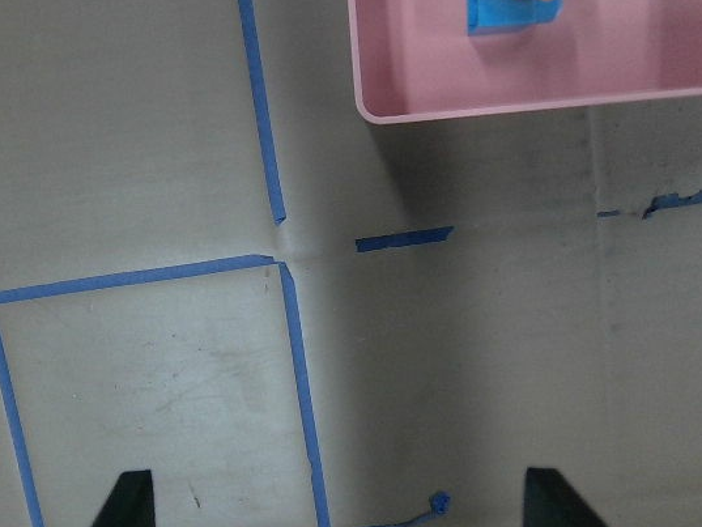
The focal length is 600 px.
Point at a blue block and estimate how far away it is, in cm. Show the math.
Position in the image: (496, 13)
Endpoints: (467, 6), (561, 6)
Size in pixels = 561 - 467 = 94 px
Physical size ≈ 6.2 cm
Distance = focal length × physical size / size in pixels = 600 × 6.2 / 94 = 39.6 cm
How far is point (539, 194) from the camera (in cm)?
45.8
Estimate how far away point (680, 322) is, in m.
0.470
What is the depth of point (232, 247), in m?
0.473
